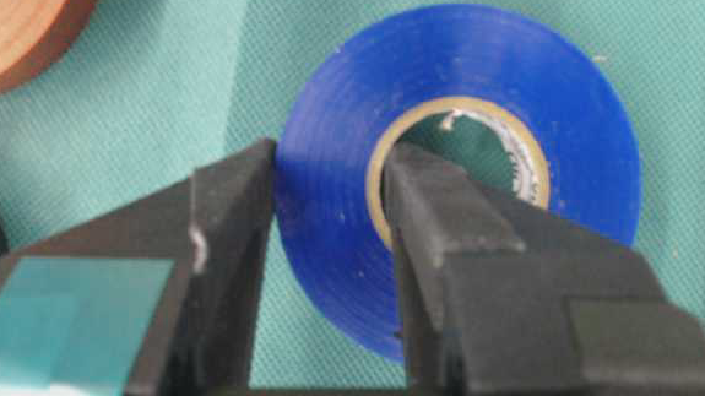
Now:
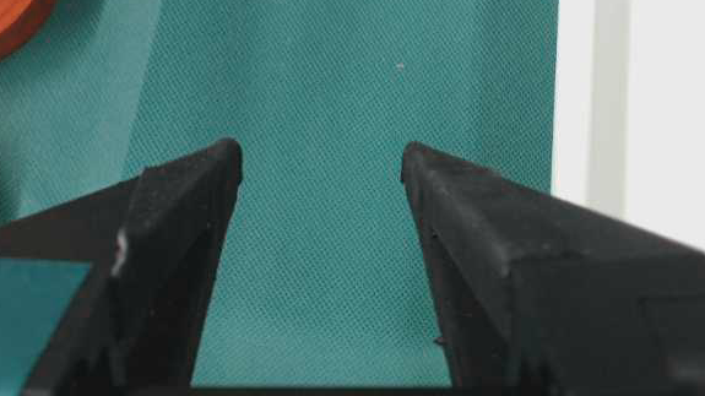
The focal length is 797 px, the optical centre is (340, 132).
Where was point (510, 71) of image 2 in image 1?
out of view
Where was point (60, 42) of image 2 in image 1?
[112, 50]
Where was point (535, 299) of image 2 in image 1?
on the gripper
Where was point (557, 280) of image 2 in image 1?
on the gripper
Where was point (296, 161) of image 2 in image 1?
hidden
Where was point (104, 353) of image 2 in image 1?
on the gripper
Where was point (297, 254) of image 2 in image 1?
hidden
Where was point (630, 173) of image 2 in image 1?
out of view
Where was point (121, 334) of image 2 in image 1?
on the gripper
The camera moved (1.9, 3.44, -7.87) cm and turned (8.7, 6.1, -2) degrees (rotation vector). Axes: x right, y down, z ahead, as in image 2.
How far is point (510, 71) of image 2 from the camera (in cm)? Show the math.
Same point in image 1: out of view, so can't triangulate
Depth by eye ~ 26.7 cm
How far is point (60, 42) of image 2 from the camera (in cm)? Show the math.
Same point in image 1: (112, 50)
Lens distortion: small
With the camera's turn undone = (112, 50) rotated by (-8.7, -6.1, 2) degrees = (19, 161)
Disparity in y = 161 - 42 = 119 px
Pixels from centre = 161 - 132 = 29 px
Depth = (focal length * move down - pixels from centre * move ahead) / disparity = (797 * 3.44 - 29 * (-7.87)) / 119 = (2741.68 - (-228.23)) / 119 = 2969.91 / 119 = 25.0 cm
